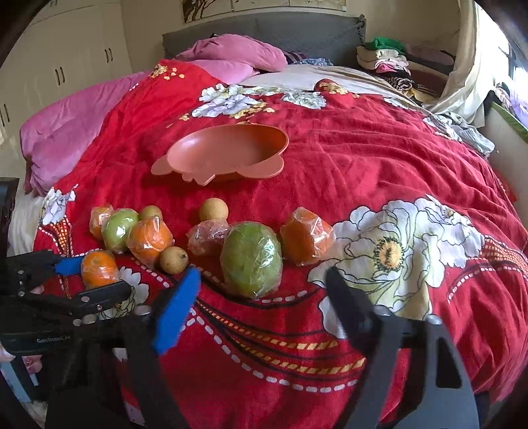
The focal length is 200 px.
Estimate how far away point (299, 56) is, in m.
1.29
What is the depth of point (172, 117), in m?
0.39
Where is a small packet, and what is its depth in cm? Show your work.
Position in the image: (206, 237)
Edge pixels: (207, 220), (208, 255)
Span in pixels = sqrt((208 - 207)**2 + (255 - 220)**2) = 35 px
Real span ~ 2.8 cm
Depth = focal length * real span / span in pixels = 200 * 2.8 / 35 = 16.0 cm
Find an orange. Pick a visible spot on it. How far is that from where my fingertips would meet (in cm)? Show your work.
Where the fingertips would meet: at (263, 273), depth ~ 12.9 cm
Orange: at (307, 237), depth ~ 13.2 cm
Ahead = object depth - fingertip depth = 13.2 - 12.9 = 0.3 cm
Right of the fingertips ~ 2.9 cm
Down from the fingertips ~ -2.3 cm
Total distance = sqrt(ahead**2 + right**2 + down**2) = sqrt(0.3**2 + 2.9**2 + (-2.3)**2) = 3.7 cm
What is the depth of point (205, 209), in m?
0.17
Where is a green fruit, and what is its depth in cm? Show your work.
Position in the image: (250, 258)
Edge pixels: (246, 222), (255, 298)
Span in pixels = sqrt((255 - 246)**2 + (298 - 222)**2) = 77 px
Real span ~ 5.1 cm
Depth = focal length * real span / span in pixels = 200 * 5.1 / 77 = 13.2 cm
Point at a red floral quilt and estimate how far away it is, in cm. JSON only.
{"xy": [431, 236], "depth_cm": 12.7}
